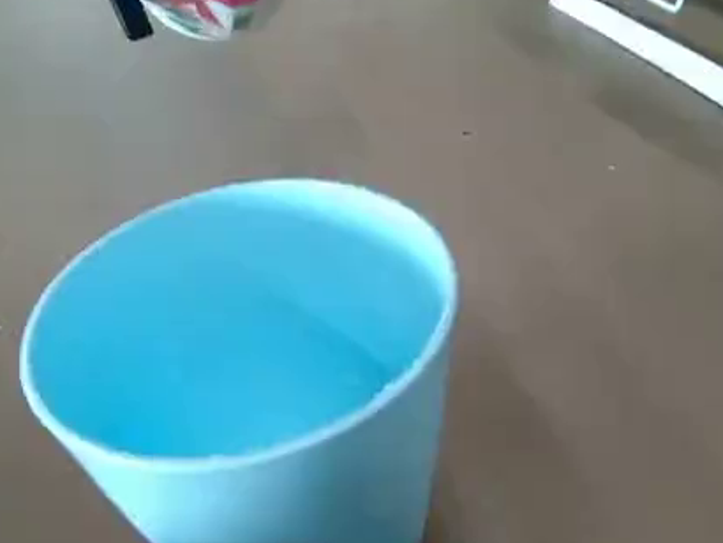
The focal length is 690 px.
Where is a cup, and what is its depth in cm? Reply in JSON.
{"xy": [251, 395], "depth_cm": 15.3}
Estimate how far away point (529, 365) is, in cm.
20.8
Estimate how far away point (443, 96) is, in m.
0.35
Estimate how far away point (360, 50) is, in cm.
41.4
